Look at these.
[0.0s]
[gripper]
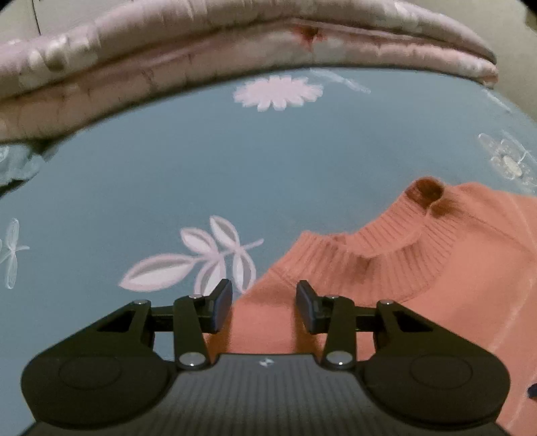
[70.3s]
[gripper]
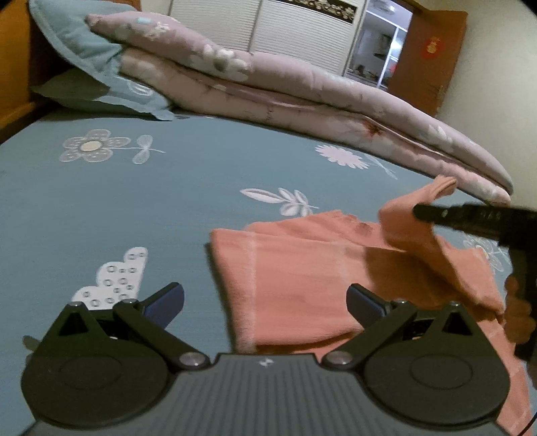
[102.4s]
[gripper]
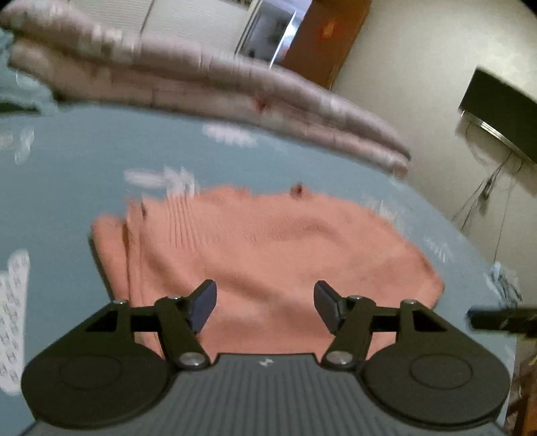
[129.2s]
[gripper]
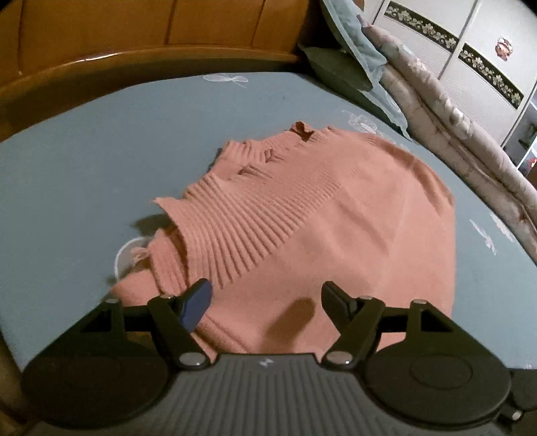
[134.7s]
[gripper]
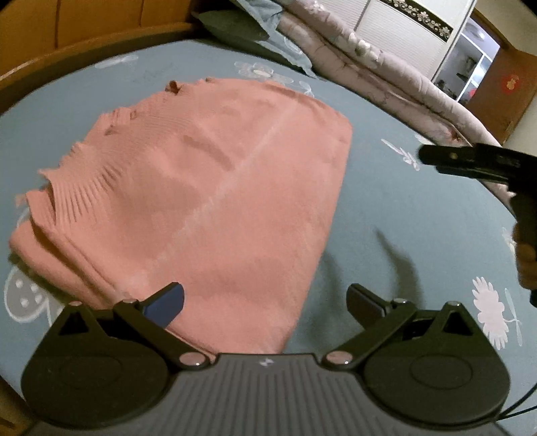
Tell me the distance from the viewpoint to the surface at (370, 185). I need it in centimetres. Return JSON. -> {"result_cm": 33.9}
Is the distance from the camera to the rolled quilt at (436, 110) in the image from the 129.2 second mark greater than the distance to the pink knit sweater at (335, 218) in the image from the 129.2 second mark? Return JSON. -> {"result": true}
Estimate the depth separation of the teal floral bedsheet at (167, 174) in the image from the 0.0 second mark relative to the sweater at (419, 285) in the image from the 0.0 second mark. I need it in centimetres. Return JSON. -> {"result_cm": 9.6}
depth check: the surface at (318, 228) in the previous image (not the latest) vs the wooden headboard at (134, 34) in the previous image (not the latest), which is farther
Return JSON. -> {"result": "wooden headboard at (134, 34) in the previous image (not the latest)"}
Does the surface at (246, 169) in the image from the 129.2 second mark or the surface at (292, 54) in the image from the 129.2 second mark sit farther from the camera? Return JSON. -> {"result": "surface at (292, 54) in the image from the 129.2 second mark"}
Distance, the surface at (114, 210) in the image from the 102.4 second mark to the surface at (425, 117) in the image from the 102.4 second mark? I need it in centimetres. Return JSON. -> {"result_cm": 203.7}
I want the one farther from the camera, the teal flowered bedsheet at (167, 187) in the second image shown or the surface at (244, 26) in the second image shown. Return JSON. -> {"result": "surface at (244, 26) in the second image shown"}
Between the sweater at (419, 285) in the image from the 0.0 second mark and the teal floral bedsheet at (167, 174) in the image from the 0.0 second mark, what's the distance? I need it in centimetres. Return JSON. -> {"result_cm": 26.7}
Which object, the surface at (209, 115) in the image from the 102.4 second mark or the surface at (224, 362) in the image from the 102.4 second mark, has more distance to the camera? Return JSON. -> {"result": "surface at (209, 115) in the image from the 102.4 second mark"}
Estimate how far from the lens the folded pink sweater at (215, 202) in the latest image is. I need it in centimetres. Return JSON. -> {"result_cm": 19.9}
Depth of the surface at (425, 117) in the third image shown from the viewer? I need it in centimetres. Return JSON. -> {"result_cm": 148.6}
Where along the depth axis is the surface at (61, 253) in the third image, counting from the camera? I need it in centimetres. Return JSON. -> {"result_cm": 17.4}
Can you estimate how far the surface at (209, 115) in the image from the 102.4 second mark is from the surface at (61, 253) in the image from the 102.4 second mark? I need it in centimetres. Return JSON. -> {"result_cm": 55.4}
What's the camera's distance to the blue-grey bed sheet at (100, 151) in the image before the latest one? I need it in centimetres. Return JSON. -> {"result_cm": 20.9}
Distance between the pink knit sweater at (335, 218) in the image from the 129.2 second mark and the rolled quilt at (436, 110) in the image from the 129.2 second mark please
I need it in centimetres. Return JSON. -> {"result_cm": 73.0}
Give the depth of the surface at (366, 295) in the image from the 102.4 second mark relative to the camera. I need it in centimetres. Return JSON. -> {"result_cm": 27.4}
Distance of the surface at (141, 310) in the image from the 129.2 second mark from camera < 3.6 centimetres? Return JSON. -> {"result": false}
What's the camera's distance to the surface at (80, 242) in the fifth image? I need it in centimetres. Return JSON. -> {"result_cm": 14.2}
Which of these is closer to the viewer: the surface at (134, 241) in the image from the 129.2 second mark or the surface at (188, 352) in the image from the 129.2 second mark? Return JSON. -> {"result": "surface at (188, 352) in the image from the 129.2 second mark"}
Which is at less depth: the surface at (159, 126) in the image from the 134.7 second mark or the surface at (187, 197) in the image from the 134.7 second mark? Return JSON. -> {"result": "surface at (187, 197) in the image from the 134.7 second mark"}
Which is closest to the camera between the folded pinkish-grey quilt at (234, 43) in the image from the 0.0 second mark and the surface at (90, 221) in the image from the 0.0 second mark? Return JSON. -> {"result": "surface at (90, 221) in the image from the 0.0 second mark"}
